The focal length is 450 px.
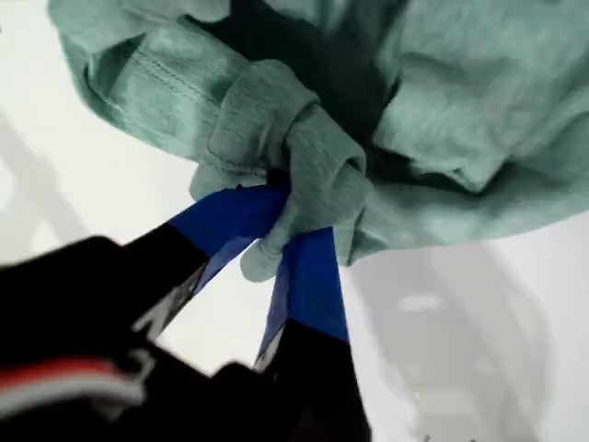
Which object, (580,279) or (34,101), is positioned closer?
(580,279)

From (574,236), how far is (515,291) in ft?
0.10

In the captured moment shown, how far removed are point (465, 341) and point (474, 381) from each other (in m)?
0.02

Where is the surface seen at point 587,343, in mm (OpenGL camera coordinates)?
(109, -45, -168)

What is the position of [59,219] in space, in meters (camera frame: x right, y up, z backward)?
(-0.149, 0.001, -0.291)

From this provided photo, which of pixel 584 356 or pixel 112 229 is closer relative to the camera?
pixel 584 356

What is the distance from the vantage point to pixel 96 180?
257 mm

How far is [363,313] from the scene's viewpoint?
0.691ft

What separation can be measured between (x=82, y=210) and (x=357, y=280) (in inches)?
6.94

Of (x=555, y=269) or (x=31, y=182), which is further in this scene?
(x=31, y=182)

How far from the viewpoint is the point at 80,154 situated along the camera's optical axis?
25.2cm

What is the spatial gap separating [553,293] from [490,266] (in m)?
0.02

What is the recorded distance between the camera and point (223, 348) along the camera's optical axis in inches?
10.67

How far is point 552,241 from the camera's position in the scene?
158mm

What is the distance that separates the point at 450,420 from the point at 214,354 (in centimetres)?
13.8

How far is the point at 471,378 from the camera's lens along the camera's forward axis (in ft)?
0.66

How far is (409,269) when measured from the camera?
18.8cm

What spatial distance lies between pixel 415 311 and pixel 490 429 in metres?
0.07

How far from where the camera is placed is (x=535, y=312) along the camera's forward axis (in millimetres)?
173

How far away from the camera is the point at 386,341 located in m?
0.21

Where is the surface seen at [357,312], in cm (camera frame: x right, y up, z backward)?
(3.1, -4.3, -21.2)
